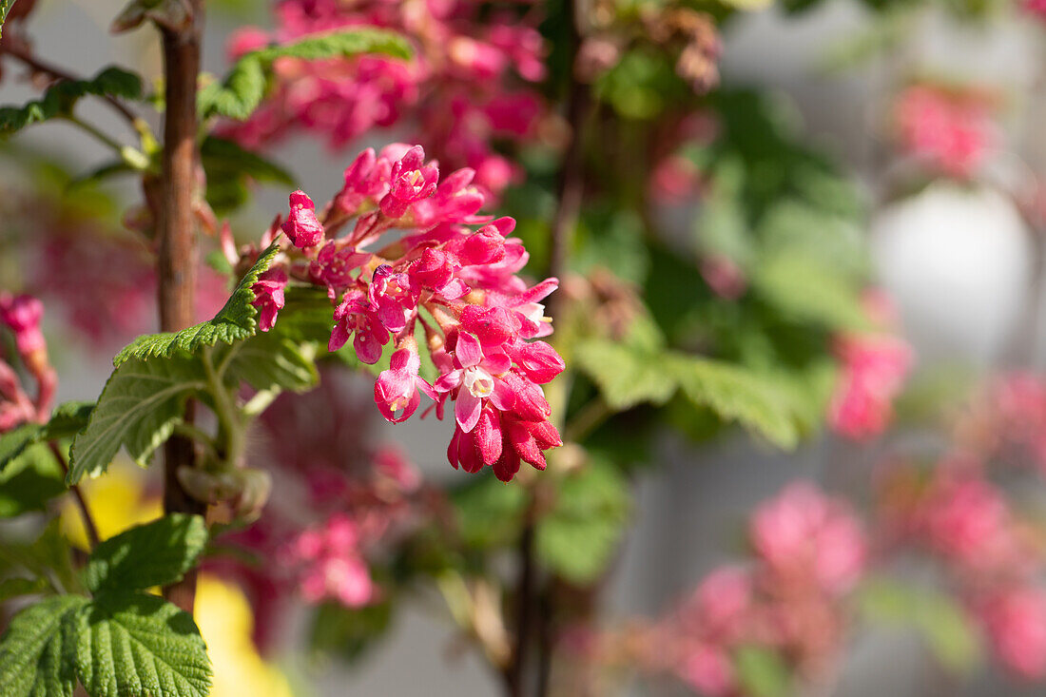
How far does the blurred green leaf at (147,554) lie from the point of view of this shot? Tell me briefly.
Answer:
I'd say 0.215 m.
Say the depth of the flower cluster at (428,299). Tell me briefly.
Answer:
Approximately 0.198 m.
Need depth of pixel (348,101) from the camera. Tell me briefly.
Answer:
It's 0.304 m away.
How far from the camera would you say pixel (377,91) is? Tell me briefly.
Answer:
0.298 m from the camera.
